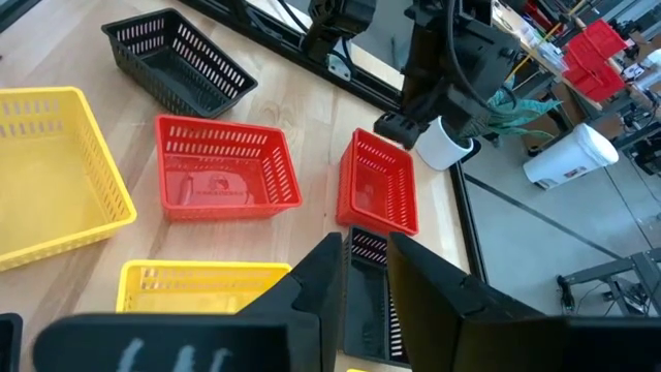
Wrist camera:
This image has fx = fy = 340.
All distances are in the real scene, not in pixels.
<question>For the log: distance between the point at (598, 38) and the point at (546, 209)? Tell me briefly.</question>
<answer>That's roughly 134.7 centimetres.</answer>
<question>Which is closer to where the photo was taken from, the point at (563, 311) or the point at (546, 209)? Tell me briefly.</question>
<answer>The point at (563, 311) is in front.</answer>
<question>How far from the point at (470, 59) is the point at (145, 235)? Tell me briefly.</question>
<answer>38.7 centimetres or so.</answer>
